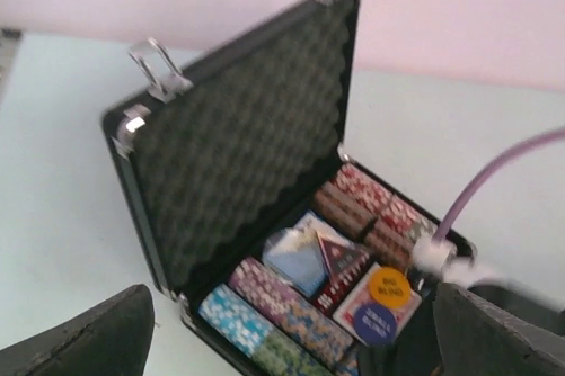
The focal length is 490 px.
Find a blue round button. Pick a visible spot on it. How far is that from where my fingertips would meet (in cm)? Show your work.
Where the fingertips would meet: pixel (293, 296), depth ~ 14.9 cm
Blue round button: pixel (373, 321), depth ~ 50.8 cm
Ahead = object depth - fingertip depth = 50.8 - 14.9 = 35.9 cm
Right of the fingertips ~ 8.1 cm
Down from the fingertips ~ 6.9 cm
Straight-line distance = sqrt(ahead**2 + right**2 + down**2) = sqrt(35.9**2 + 8.1**2 + 6.9**2) = 37.4 cm
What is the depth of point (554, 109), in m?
0.829
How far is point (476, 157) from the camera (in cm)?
72.5
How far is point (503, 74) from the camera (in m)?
0.826
